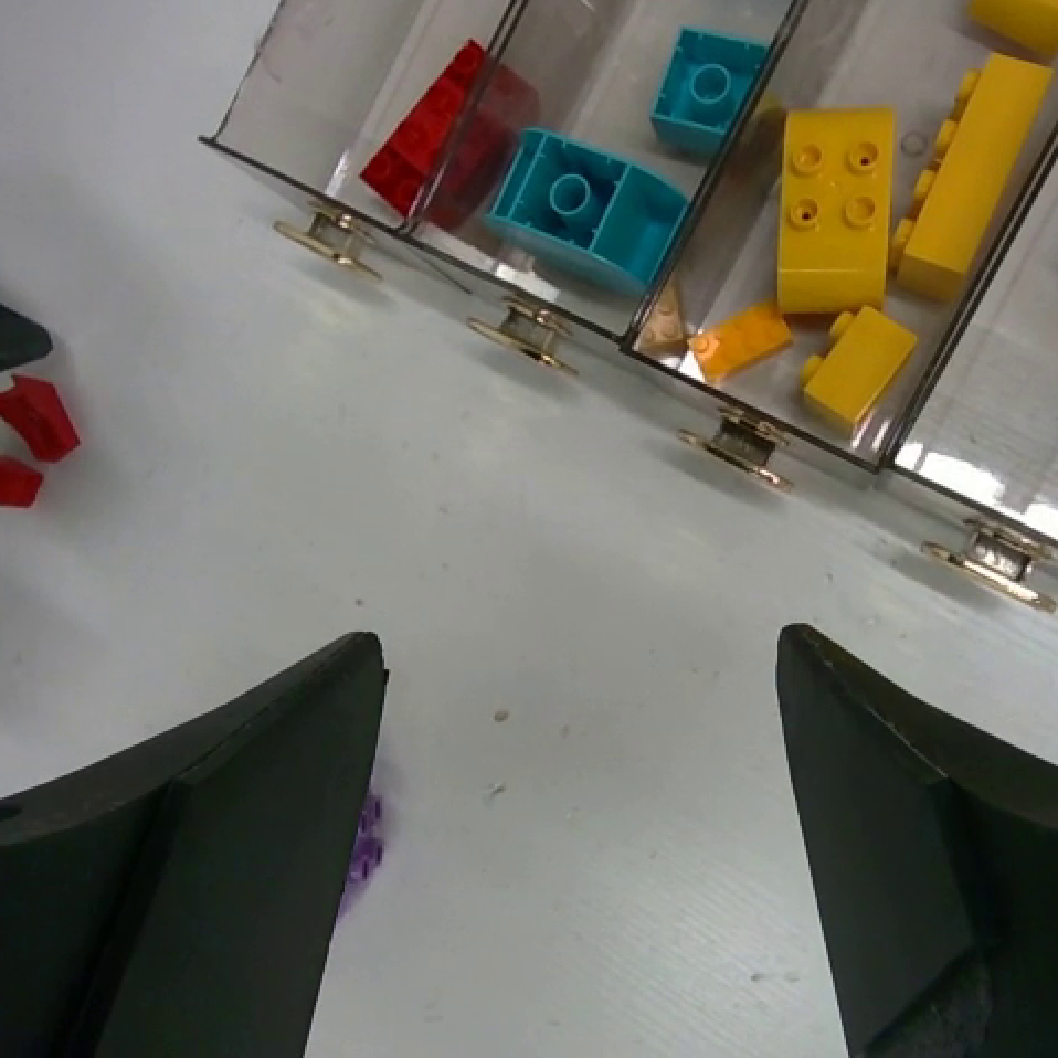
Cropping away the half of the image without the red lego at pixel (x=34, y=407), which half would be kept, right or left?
Left

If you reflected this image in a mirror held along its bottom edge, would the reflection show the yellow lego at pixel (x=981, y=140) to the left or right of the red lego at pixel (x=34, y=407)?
Right

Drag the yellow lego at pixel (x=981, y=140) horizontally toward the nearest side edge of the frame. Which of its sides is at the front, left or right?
Right

